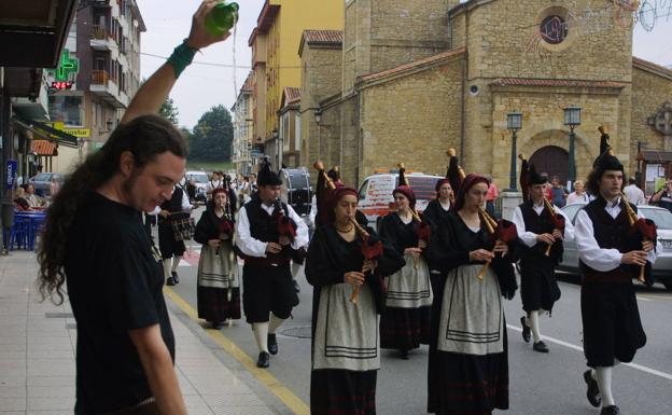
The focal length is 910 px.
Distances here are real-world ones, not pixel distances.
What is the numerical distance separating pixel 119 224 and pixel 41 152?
44.0 metres

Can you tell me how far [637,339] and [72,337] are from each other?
5479mm

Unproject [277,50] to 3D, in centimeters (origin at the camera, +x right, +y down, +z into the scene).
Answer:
(-450, -1207, 6975)

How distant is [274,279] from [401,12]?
119ft

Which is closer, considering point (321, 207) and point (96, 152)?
point (96, 152)

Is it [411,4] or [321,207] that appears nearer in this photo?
[321,207]

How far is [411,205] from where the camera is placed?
10211 millimetres

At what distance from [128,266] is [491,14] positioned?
3753 cm

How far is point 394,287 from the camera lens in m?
9.84

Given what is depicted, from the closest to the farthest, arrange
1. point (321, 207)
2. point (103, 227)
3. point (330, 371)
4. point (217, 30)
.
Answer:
point (103, 227) → point (217, 30) → point (330, 371) → point (321, 207)

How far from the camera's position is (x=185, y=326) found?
10.6 meters

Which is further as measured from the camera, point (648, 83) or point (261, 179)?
point (648, 83)

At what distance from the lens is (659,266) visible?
608 inches

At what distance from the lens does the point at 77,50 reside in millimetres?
55188

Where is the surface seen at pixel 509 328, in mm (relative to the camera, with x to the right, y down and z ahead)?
(2204, 1528, 11516)

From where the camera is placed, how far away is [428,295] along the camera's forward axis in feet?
32.9

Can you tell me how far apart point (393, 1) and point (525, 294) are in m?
35.0

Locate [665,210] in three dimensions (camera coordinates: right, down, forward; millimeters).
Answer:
(6041, 59, 16688)

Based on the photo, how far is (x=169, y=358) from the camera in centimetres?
273

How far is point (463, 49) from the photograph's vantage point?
129 ft

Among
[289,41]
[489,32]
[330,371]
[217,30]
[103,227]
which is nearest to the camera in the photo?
[103,227]

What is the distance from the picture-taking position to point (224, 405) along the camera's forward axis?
6.70m

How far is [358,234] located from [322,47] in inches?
1909
